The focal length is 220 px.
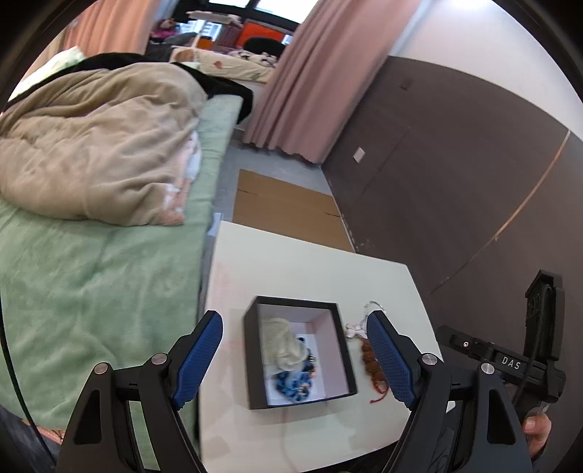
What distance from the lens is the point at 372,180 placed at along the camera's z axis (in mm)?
1189

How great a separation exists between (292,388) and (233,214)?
92.7 centimetres

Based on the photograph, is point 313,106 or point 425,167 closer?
point 425,167

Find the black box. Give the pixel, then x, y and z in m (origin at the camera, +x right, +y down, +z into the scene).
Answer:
[255, 368], at (-0.037, 0.112, 0.196)

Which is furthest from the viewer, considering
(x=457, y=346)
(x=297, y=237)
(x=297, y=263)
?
(x=297, y=237)

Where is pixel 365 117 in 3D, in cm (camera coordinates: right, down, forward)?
(51.0, -95.9, 131.5)

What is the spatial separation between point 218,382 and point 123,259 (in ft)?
0.646

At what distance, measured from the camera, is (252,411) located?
0.191 metres

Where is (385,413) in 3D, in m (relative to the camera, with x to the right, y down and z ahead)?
(0.131, 0.229, 0.239)

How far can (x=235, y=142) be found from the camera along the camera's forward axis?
1524 mm

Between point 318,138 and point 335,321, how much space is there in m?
1.611

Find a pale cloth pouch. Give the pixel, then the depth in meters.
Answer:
(282, 346), 0.232 meters

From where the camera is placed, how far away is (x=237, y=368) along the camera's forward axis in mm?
219

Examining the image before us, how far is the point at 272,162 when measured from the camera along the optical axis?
5.085 feet

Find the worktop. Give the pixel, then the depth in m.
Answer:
(292,269), 0.351 m

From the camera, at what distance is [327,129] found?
1.476 m

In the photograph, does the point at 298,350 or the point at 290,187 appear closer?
the point at 298,350

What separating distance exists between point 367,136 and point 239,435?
5.144ft

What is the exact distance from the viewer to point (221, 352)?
22.4cm

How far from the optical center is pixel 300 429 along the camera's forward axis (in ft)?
0.639
